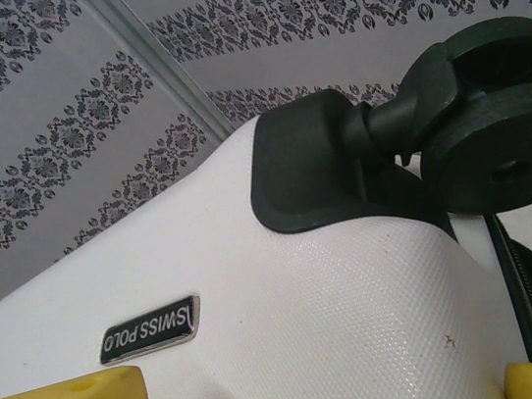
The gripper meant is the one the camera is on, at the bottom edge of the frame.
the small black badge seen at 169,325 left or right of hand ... left
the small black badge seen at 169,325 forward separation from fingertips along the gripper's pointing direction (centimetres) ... 3.2
